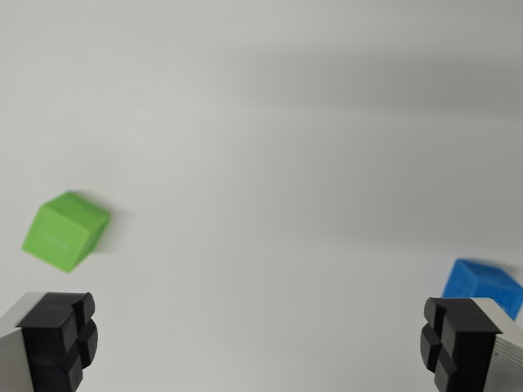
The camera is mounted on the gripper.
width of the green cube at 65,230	6.9 cm.
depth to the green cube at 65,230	41.3 cm.
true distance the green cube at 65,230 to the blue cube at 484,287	42.0 cm.
